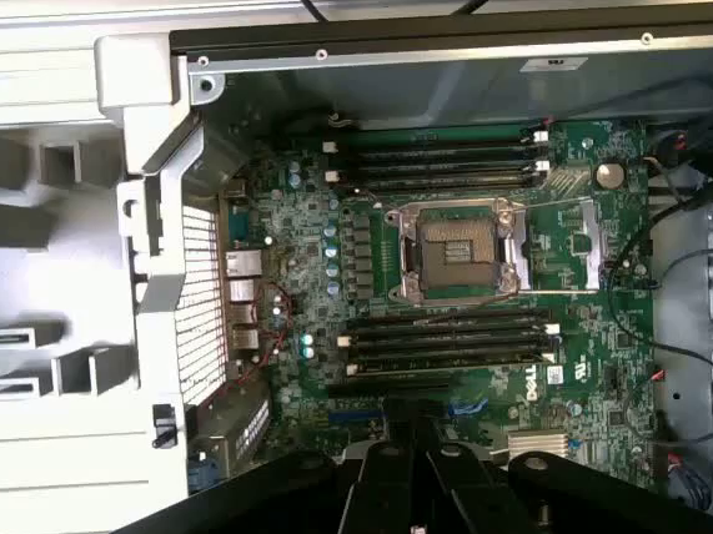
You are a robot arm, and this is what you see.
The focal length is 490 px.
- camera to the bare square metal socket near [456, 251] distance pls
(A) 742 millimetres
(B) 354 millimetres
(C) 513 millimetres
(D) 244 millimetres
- B
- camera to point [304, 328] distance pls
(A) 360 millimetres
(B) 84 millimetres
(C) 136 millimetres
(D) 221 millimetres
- A
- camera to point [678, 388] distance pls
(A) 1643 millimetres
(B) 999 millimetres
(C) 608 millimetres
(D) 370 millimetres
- D
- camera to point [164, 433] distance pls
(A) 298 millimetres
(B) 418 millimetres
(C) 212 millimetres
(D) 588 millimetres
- C
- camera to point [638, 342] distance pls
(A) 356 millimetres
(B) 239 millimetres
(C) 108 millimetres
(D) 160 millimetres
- A
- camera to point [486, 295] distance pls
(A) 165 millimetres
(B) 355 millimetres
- B
